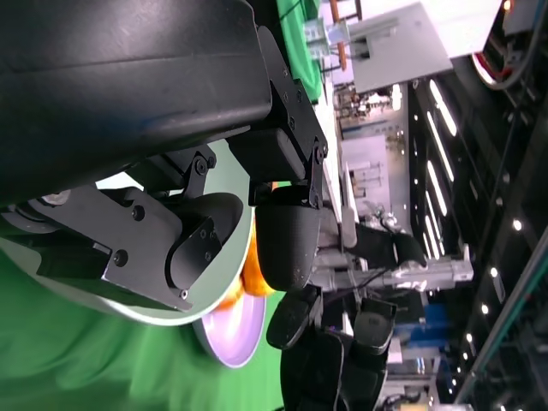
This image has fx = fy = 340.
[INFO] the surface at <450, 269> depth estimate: 8 ft
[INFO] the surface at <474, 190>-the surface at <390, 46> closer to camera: The surface at <390, 46>
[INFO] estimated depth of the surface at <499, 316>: 16 ft
